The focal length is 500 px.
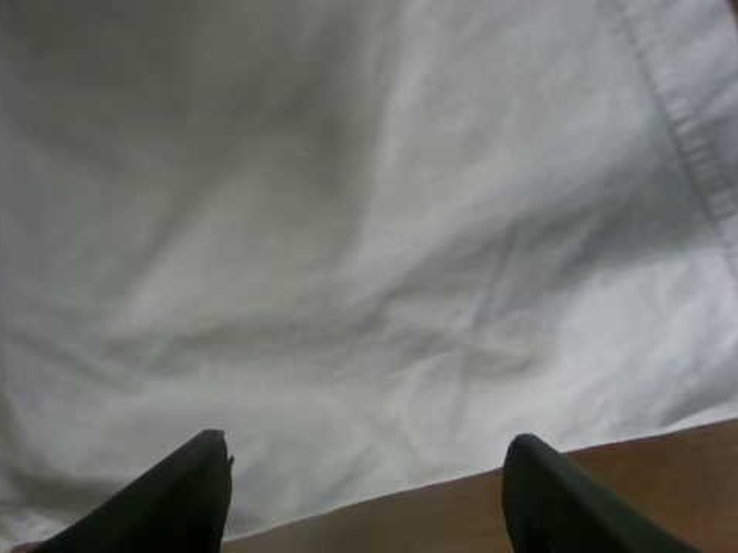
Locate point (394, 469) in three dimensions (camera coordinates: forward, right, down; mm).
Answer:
(214, 11, 83)

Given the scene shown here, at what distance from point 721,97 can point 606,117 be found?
2.6cm

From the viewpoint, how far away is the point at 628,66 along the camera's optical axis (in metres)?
0.13

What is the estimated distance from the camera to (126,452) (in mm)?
275

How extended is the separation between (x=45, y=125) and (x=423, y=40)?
0.511ft

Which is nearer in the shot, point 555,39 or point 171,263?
point 555,39

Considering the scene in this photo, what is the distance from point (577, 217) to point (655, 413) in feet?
0.24

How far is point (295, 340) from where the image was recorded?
20.1cm

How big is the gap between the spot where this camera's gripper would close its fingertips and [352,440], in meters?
0.12

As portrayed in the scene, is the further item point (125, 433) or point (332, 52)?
point (125, 433)

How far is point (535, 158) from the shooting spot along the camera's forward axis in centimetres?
14.4

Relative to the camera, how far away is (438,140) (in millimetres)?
150

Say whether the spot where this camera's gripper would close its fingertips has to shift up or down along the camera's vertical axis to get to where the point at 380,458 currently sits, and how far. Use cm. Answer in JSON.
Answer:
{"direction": "down", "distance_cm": 4.4}

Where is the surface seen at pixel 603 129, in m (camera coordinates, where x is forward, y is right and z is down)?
(0.135, 0.064, -0.040)

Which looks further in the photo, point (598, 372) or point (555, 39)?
point (598, 372)

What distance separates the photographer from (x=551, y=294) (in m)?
0.16

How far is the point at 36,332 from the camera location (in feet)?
0.84

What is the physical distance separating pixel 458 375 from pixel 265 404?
0.300 feet

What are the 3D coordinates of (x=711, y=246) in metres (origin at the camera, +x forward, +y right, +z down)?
(0.138, 0.095, -0.008)

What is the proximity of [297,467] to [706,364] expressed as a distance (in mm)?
171

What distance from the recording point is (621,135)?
0.439 feet

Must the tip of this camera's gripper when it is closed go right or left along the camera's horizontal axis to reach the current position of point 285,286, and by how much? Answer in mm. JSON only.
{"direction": "left", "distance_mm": 31}

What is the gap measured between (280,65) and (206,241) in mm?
75

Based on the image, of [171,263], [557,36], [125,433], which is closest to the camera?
[557,36]

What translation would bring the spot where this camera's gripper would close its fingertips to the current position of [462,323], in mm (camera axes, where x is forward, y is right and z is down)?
(79, 33, -18)

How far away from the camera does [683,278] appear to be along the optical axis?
14.4 centimetres

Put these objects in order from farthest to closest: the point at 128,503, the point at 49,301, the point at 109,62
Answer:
1. the point at 49,301
2. the point at 109,62
3. the point at 128,503
